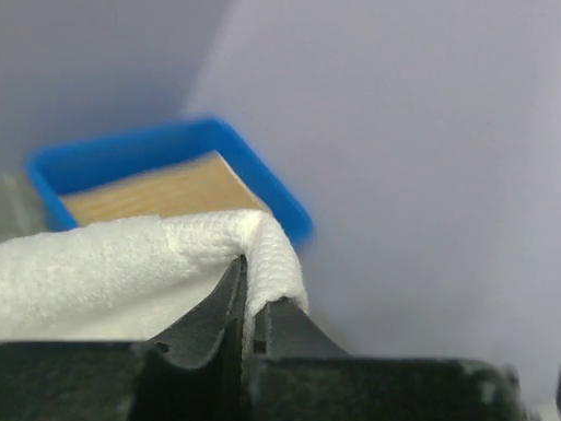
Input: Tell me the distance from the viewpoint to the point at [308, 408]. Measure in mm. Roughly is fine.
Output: 31 millimetres.
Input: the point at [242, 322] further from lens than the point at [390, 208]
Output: No.
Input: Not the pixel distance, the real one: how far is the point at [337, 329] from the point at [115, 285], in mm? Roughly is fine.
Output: 770 millimetres.
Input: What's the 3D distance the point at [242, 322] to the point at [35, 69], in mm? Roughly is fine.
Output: 620 millimetres.
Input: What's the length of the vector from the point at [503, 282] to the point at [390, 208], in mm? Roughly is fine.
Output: 202 millimetres.
